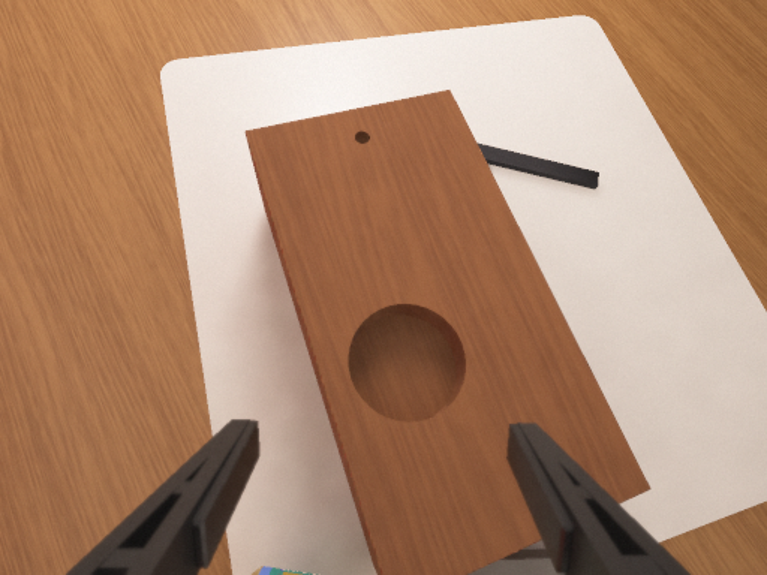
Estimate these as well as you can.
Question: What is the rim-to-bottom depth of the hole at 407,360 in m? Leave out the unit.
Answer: 0.016

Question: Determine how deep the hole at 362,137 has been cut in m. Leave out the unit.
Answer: 0.004

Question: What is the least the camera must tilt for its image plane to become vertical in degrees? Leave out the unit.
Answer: 68

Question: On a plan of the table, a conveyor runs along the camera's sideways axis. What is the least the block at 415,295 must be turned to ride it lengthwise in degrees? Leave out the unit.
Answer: 70

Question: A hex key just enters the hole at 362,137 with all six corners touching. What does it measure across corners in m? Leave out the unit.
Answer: 0.008

